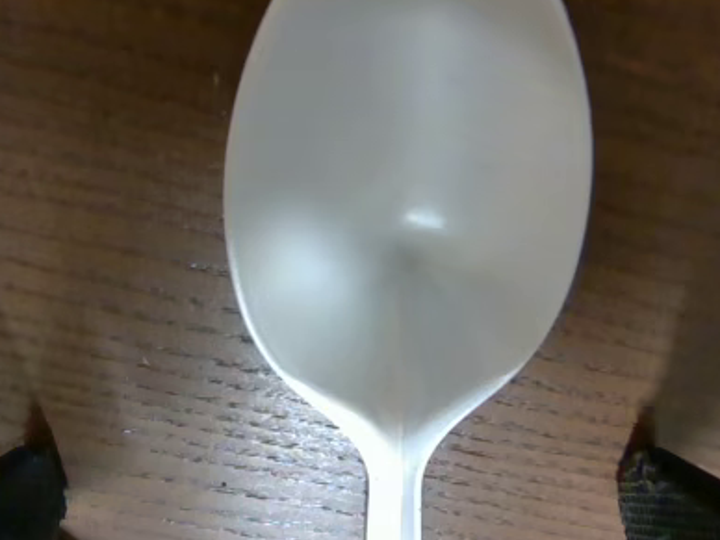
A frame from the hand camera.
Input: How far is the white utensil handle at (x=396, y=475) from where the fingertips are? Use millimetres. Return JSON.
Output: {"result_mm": 15}
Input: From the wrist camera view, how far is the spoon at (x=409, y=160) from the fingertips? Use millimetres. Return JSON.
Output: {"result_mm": 55}
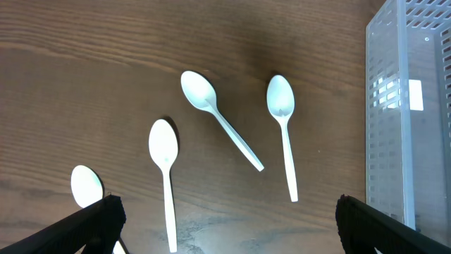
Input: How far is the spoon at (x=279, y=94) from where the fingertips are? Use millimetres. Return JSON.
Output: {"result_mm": 243}
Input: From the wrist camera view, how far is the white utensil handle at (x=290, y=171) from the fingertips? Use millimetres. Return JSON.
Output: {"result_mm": 227}
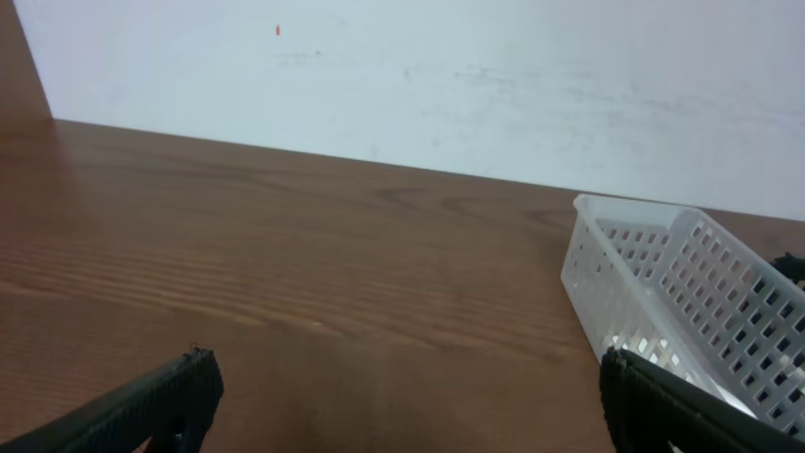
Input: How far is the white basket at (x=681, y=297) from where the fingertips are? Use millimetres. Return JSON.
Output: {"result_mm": 397}
